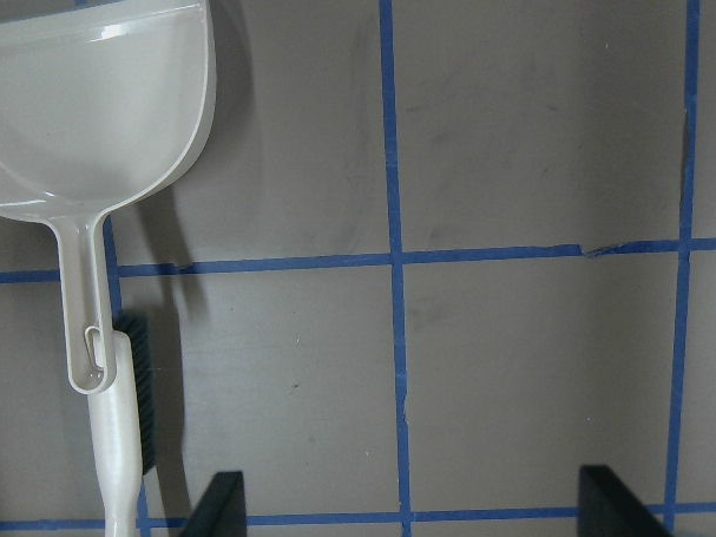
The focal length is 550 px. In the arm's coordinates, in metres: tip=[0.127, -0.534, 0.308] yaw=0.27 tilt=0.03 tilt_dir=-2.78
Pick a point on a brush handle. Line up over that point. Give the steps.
Brush handle: at (113, 407)
Where the gripper would land: (397, 315)
Error right in the picture ≈ -0.221 m
Error up in the picture ≈ -0.060 m
Picture right, in the arm's axes = (cos(yaw), sin(yaw)) = (cos(0.27), sin(0.27)) = (0.964, 0.267)
Picture up, in the arm's axes = (-sin(yaw), cos(yaw)) = (-0.267, 0.964)
Move = error right * picture right + error up * picture up = -0.221 * (0.964, 0.267) + (-0.060) * (-0.267, 0.964) = (-0.197, -0.117) m
Target = tip + move = (0.127, -0.534) + (-0.197, -0.117) = (-0.070, -0.651) m
Length of the move = sqrt((-0.197)^2 + (-0.117)^2) = 0.229 m
Lined up before the move (within 0.02 m)? 0.229 >= 0.02, so no
